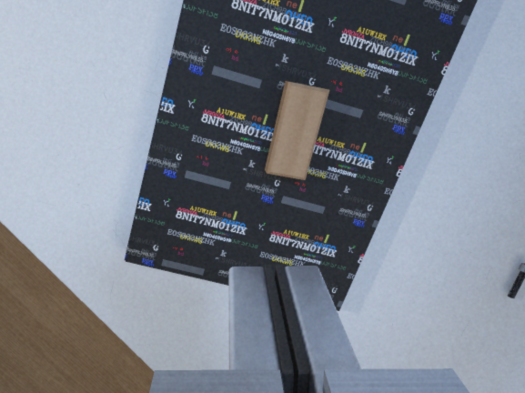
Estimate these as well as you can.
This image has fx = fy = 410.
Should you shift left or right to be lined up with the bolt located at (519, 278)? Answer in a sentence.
Relative to the gripper, the bolt located at (519, 278) is on the right.
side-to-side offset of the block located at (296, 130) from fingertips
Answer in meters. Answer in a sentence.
The TCP must translate sideways to align with the block located at (296, 130), by 0.021 meters right.
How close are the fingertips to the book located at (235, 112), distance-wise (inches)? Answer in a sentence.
The distance from the fingertips to the book located at (235, 112) is 4.7 inches.
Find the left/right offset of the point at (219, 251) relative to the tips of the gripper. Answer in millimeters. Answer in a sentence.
The lateral move that lines the hand up with the point at (219, 251) is 16 millimeters left.
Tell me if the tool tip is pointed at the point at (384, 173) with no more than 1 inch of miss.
nope
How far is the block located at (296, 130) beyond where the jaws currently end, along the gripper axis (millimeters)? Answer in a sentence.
The gripper's remaining advance to be level with the block located at (296, 130) is 106 millimeters.
